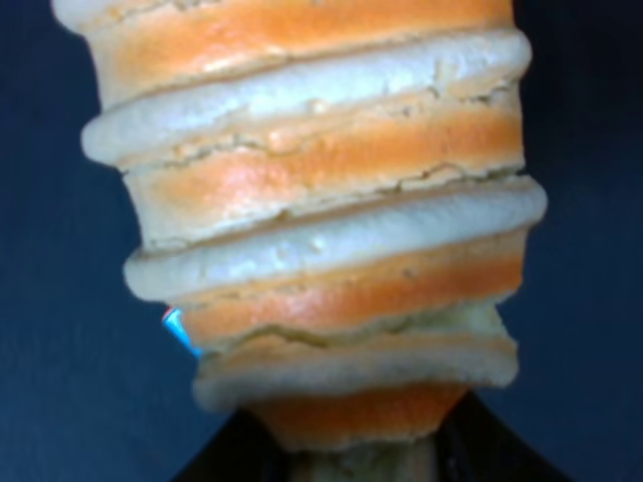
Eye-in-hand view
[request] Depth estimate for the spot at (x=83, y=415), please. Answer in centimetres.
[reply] 26.0 cm
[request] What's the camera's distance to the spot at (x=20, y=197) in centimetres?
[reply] 24.7 cm
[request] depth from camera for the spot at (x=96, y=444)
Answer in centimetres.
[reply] 26.2 cm
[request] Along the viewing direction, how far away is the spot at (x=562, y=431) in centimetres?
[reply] 24.2 cm
